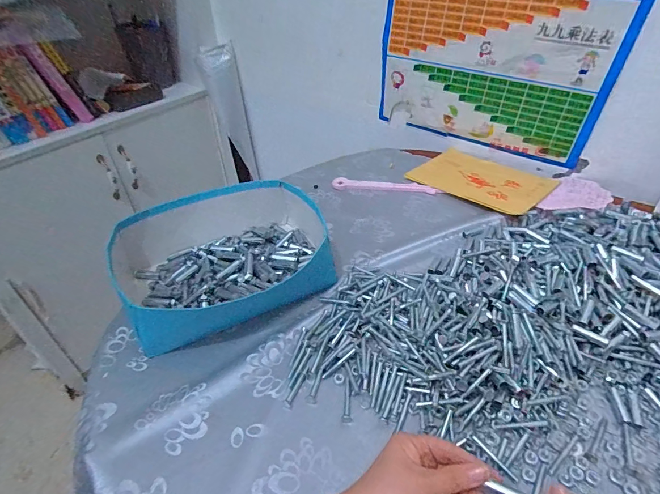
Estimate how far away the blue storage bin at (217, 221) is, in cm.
57.7
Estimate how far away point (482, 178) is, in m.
0.785
